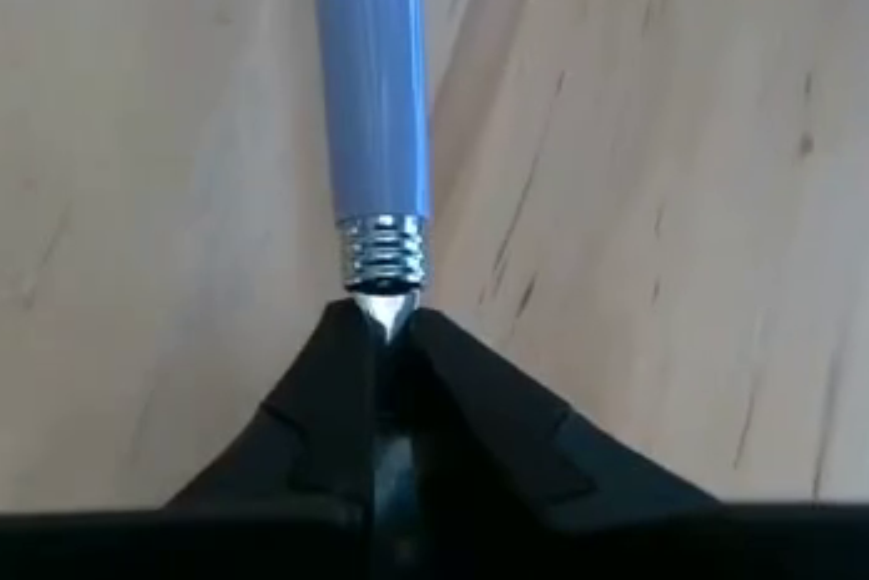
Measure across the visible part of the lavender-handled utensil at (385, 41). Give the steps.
True size ≈ 1.3 cm
Edges: (320, 45), (422, 39)
Size in pixels = √((422 - 320)² + (45 - 39)²) = 102 px
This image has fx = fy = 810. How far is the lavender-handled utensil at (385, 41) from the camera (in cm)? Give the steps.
Distance = focal length × true size / size in pixels = 810 × 1.3 / 102 = 10.3 cm
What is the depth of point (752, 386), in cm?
13.4
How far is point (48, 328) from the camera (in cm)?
12.0
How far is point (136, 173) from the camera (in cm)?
12.7
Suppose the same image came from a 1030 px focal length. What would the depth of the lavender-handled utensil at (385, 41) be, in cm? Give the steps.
Distance = focal length × true size / size in pixels = 1030 × 1.3 / 102 = 13.1 cm
